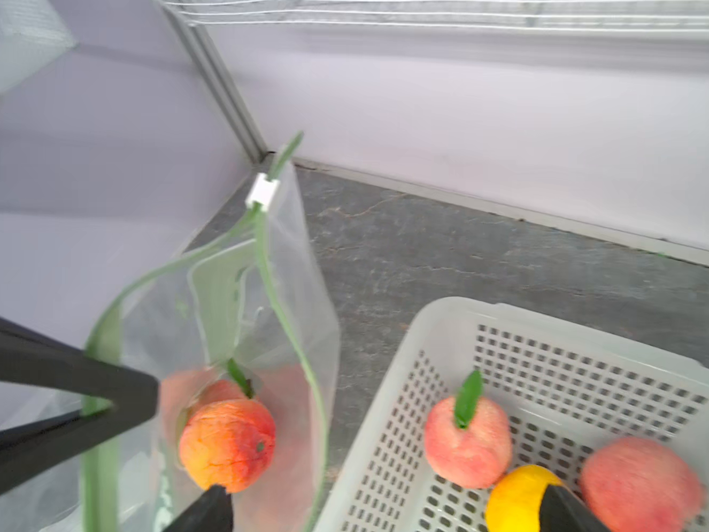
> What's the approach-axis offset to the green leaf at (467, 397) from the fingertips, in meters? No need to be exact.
Along where the gripper points, the separation between its tips and the green leaf at (467, 397) is 0.18 m.
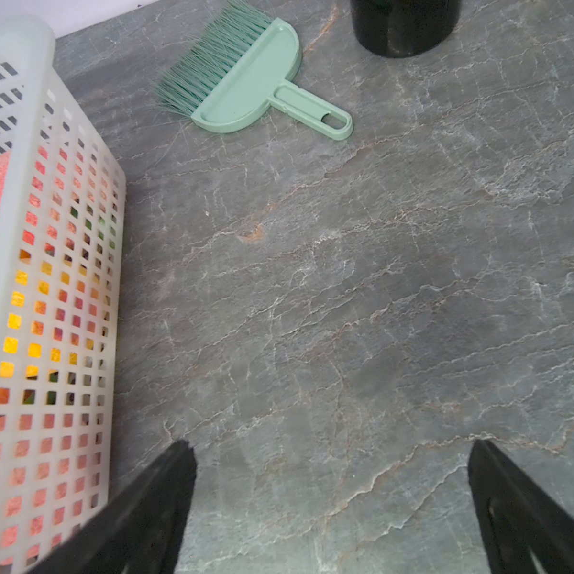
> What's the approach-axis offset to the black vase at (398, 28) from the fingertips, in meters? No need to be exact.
Along where the gripper points, the separation between its tips and the black vase at (398, 28) is 0.24 m.
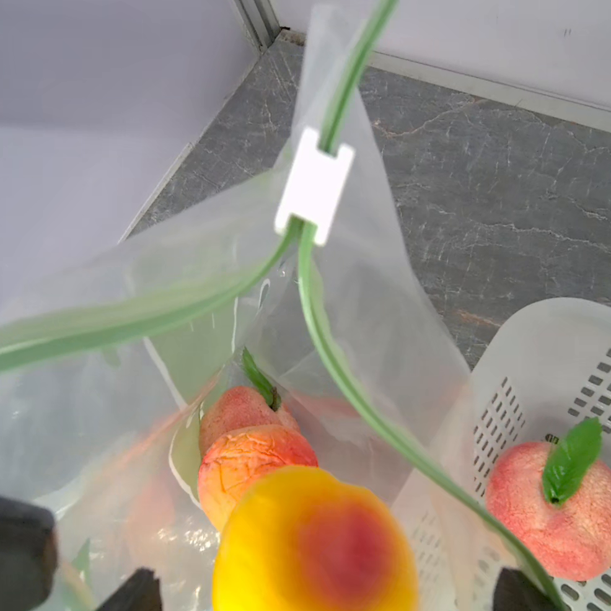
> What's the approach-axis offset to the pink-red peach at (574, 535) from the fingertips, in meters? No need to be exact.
Along where the gripper points, the separation between its tips and the pink-red peach at (574, 535) is 0.10 m.
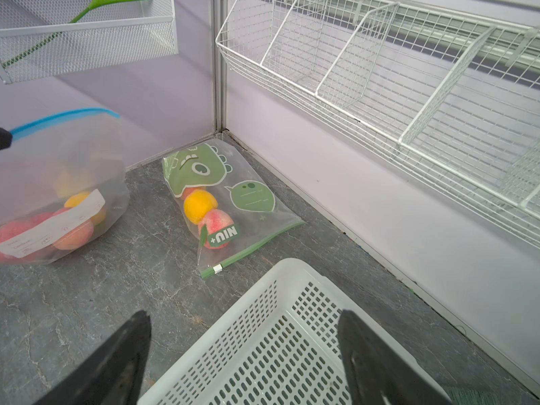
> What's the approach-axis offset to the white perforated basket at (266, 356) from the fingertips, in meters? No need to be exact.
Along where the gripper points, the separation between its tips and the white perforated basket at (266, 356) is 0.16 m.
